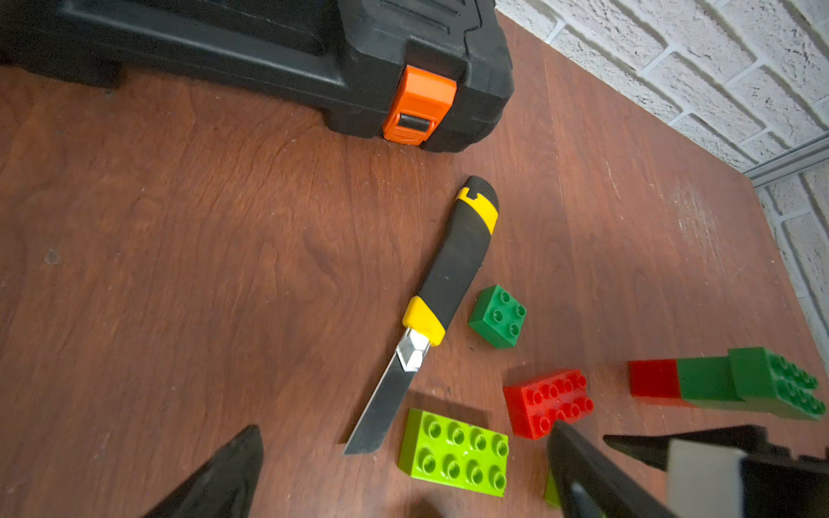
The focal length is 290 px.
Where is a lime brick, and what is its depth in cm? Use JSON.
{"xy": [453, 454], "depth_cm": 16.6}
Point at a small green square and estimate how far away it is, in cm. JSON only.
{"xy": [496, 319], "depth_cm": 20.8}
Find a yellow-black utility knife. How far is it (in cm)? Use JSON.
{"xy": [459, 260], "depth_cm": 21.2}
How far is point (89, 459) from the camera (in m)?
0.123
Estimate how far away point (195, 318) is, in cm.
15.2
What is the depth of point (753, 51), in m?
0.431
